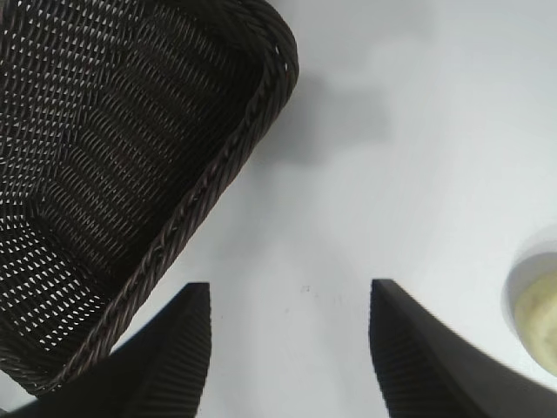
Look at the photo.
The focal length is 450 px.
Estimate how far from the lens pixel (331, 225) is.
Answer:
32.5 cm
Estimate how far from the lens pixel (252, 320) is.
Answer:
34.9 cm
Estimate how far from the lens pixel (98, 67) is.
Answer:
34.2 cm
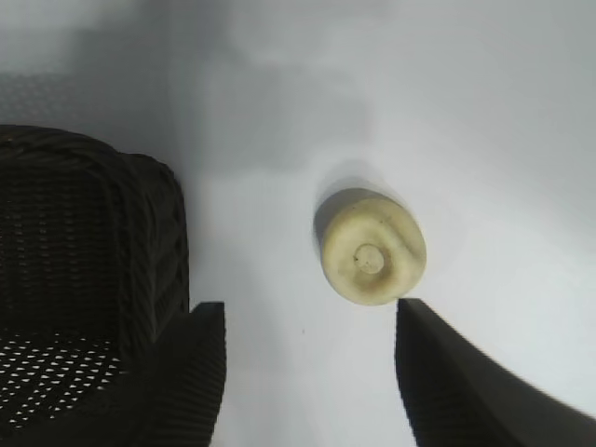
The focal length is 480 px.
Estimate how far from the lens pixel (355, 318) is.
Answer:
29.0 cm
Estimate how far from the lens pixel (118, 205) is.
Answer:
22.4 cm
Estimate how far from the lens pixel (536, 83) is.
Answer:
23.4 cm
